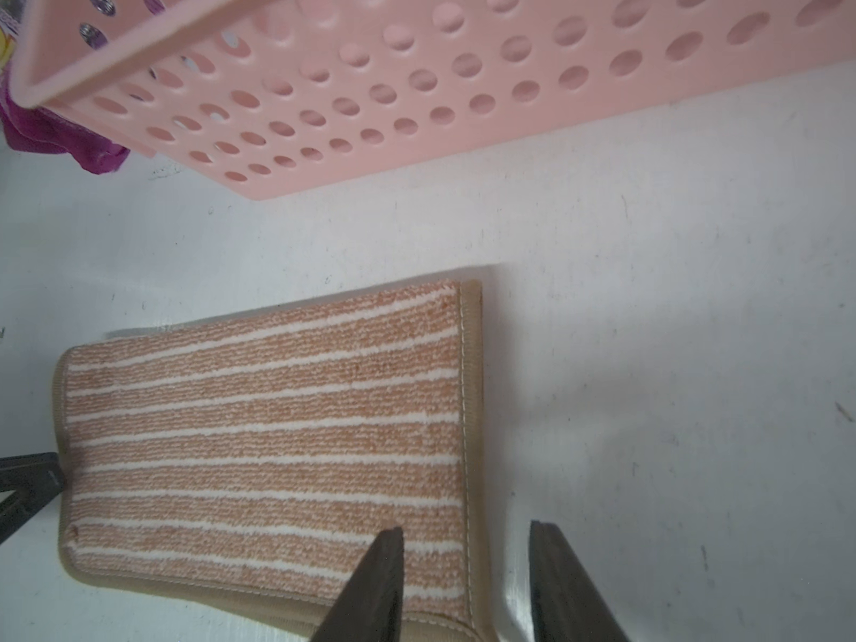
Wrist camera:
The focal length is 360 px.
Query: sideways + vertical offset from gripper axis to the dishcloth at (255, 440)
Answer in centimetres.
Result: left 8.2 centimetres, then down 2.6 centimetres
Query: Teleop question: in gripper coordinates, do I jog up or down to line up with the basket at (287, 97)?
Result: up
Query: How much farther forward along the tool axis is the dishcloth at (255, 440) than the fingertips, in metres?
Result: 0.061 metres
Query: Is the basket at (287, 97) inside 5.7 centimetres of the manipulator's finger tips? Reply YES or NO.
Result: NO
